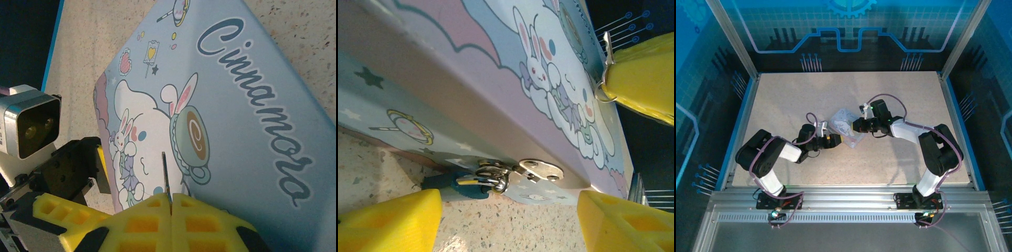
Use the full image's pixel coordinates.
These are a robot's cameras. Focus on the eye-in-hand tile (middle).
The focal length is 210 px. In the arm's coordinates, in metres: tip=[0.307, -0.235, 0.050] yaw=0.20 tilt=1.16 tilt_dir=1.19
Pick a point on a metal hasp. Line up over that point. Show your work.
Metal hasp: pixel (541, 169)
Spot straight below the gripper: (453, 202)
Gap right in the image ~ -0.008 m (measured in the arm's xy plane; from this camera angle, the point appears right of the landing spot)
Gap up in the image ~ 0.011 m
Image right, in the arm's axes = (cos(yaw), sin(yaw)) = (cos(0.20), sin(0.20)) = (0.980, 0.199)
Image up, in the arm's axes = (-sin(yaw), cos(yaw)) = (-0.199, 0.980)
Move = gap right * image right + gap up * image up = -0.008 * (0.980, 0.199) + 0.011 * (-0.199, 0.980) = (-0.010, 0.009) m
New position = tip + move = (0.307, -0.235) + (-0.010, 0.009) = (0.297, -0.226) m
Length of the move = sqrt((-0.010)**2 + 0.009**2) = 0.013 m
Lined up before the move (within 0.02 m)? 0.013 < 0.02, so yes
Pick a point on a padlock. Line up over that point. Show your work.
Padlock: pixel (460, 185)
Spot straight below the gripper: (453, 202)
Gap right in the image ~ -0.016 m (measured in the arm's xy plane; from this camera angle, the point appears right of the landing spot)
Gap up in the image ~ 0.006 m
Image right, in the arm's axes = (cos(yaw), sin(yaw)) = (cos(0.20), sin(0.20)) = (0.980, 0.199)
Image up, in the arm's axes = (-sin(yaw), cos(yaw)) = (-0.199, 0.980)
Move = gap right * image right + gap up * image up = -0.016 * (0.980, 0.199) + 0.006 * (-0.199, 0.980) = (-0.017, 0.003) m
New position = tip + move = (0.307, -0.235) + (-0.017, 0.003) = (0.290, -0.232) m
Length of the move = sqrt((-0.017)**2 + 0.003**2) = 0.017 m
Lined up before the move (within 0.02 m)? 0.017 < 0.02, so yes
